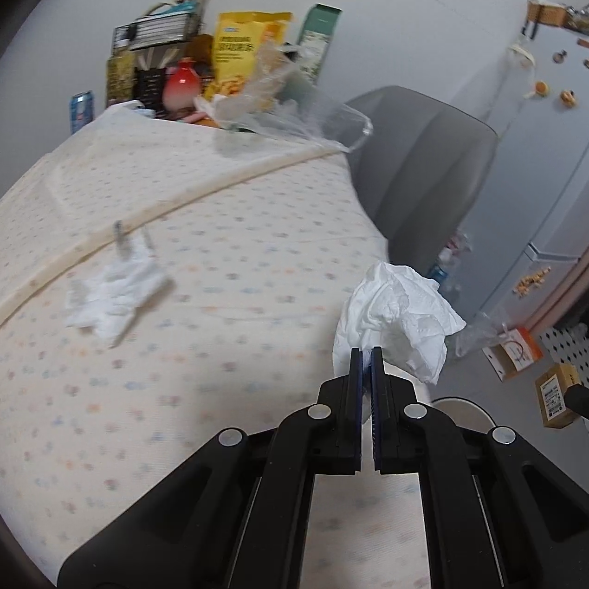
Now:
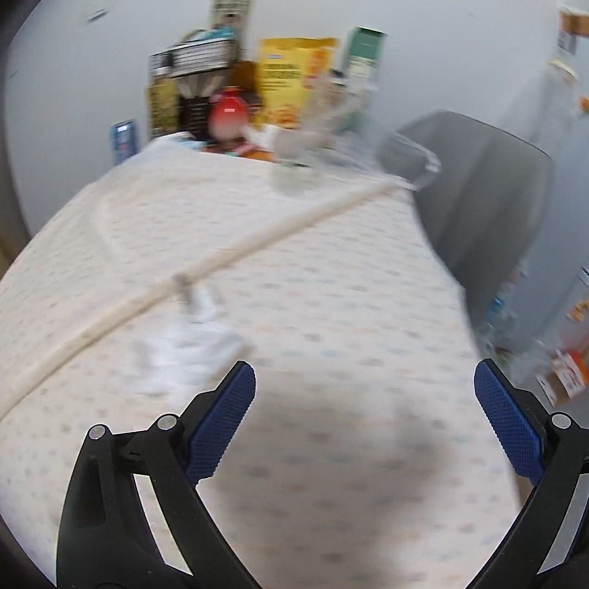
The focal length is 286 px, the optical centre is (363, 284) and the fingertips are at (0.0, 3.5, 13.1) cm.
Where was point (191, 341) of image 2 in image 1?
[120, 273]
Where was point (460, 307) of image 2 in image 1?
[381, 255]
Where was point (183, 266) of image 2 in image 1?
[123, 217]
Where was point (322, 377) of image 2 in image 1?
[238, 311]
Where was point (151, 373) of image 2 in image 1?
[84, 306]
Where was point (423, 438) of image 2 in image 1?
[329, 372]
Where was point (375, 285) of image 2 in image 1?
[300, 233]
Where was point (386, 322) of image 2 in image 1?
[306, 265]
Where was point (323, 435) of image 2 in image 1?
[234, 365]
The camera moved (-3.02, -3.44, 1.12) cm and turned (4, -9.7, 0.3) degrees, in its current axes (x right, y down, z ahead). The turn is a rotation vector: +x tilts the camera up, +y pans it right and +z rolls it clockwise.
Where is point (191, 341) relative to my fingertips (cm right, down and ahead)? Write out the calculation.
In image 1: (120, 273)
Lens distortion: too large to triangulate
Estimated depth: about 16.9 cm
Right of the camera: about -11.8 cm
Down from the camera: about 3.9 cm
From the fingertips = (right, down, depth) - fingertips = (-11.8, 3.9, 16.9) - (0.0, 3.5, 13.1) = (-11.8, 0.4, 3.8) cm
Between the fingers? no
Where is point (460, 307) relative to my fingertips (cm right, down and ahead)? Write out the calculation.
In image 1: (381, 255)
Lens distortion: small
Without the rotation = (381, 255) rotated by (-4, 9.7, -0.3) degrees = (430, 274)
Shift in y = 274 - 307 = -33 px
Pixels from centre = 274 - 284 = -10 px
Depth = (focal length * move down - pixels from centre * move ahead) / shift = (286 * (-3.44) - (-10) * 1.12) / (-33) = (-983.84 - (-11.2)) / (-33) = -972.64 / (-33) = 29.5 cm
Right of the camera: about 10.5 cm
Down from the camera: about 2.5 cm
From the fingertips = (right, down, depth) - fingertips = (10.5, 2.5, 29.5) - (0.0, 3.5, 13.1) = (10.5, -1.0, 16.4) cm
Between the fingers? no
